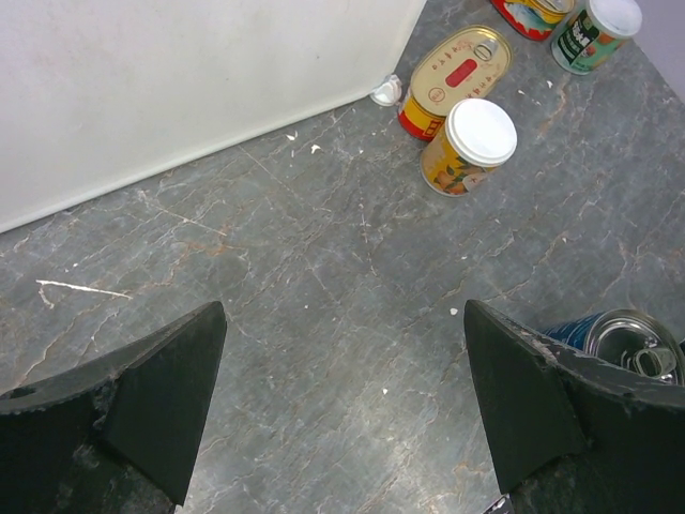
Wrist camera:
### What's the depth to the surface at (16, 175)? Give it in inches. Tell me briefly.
The surface at (16, 175) appears at a camera distance of 10.7 inches.

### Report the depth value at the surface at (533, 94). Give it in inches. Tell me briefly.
The depth of the surface at (533, 94) is 19.5 inches.

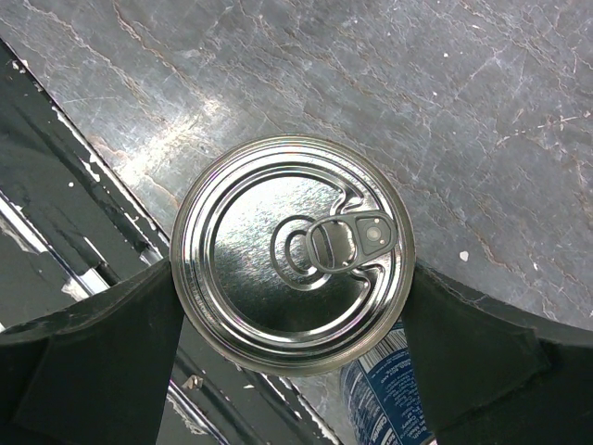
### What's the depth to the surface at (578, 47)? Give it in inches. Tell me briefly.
The surface at (578, 47) appears at a camera distance of 9.6 inches.

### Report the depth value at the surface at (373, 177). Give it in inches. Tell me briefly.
The depth of the surface at (373, 177) is 5.0 inches.

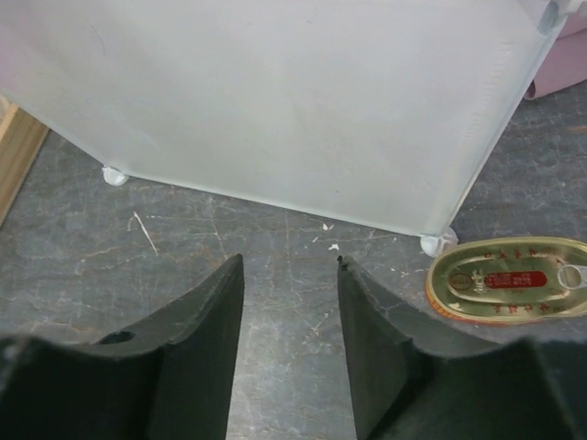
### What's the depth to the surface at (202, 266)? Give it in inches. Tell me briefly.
The surface at (202, 266) appears at a camera distance of 17.2 inches.

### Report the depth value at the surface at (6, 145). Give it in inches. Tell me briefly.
The depth of the surface at (6, 145) is 19.9 inches.

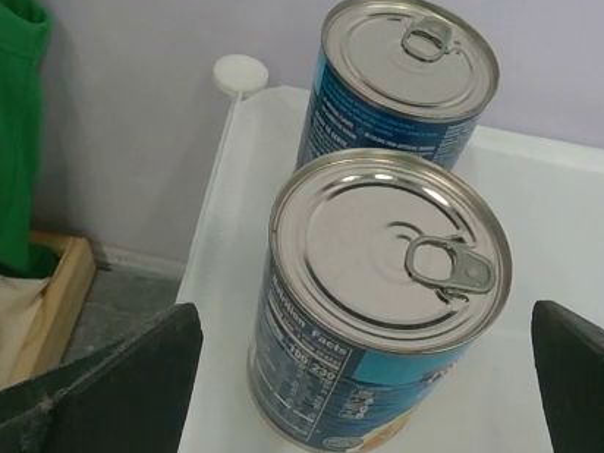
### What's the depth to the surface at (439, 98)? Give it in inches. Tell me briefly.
The surface at (439, 98) appears at a camera distance of 10.0 inches.

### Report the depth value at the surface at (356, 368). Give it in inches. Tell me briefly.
The depth of the surface at (356, 368) is 7.2 inches.

